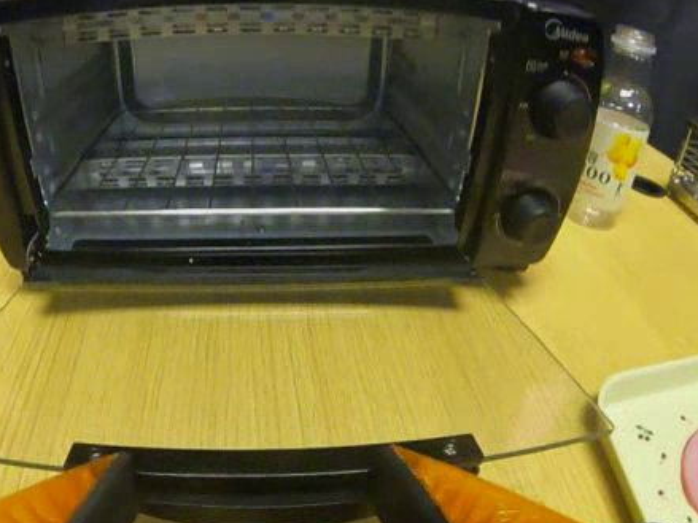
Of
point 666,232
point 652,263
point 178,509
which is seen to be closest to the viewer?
point 178,509

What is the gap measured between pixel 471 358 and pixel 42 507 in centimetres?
23.1

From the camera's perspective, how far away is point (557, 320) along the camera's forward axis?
1.017 ft

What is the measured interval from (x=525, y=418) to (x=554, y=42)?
218 millimetres

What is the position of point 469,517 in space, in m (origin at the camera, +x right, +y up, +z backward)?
(0.032, -0.070, -0.108)

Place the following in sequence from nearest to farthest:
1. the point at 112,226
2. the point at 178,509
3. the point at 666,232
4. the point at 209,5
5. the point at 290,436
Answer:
1. the point at 178,509
2. the point at 209,5
3. the point at 290,436
4. the point at 112,226
5. the point at 666,232

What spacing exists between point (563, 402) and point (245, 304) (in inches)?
7.66

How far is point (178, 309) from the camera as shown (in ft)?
0.935

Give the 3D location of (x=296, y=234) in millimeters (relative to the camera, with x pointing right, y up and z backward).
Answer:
(-30, 18, -292)

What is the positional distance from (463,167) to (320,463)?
0.204 metres

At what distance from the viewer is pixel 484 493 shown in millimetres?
119

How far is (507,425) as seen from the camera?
0.786 ft

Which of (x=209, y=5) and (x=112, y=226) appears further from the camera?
(x=112, y=226)

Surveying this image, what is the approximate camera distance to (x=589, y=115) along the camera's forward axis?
9.69 inches

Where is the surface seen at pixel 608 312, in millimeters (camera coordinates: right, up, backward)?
(182, -40, -321)

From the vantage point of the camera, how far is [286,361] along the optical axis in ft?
0.857

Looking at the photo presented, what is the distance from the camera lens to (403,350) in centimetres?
27.8

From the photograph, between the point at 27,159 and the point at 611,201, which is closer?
the point at 27,159

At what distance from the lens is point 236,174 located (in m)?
0.337

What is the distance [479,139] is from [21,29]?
0.814ft

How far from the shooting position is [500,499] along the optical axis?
0.379ft

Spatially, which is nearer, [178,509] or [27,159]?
[178,509]

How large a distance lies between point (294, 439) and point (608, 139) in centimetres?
34.5
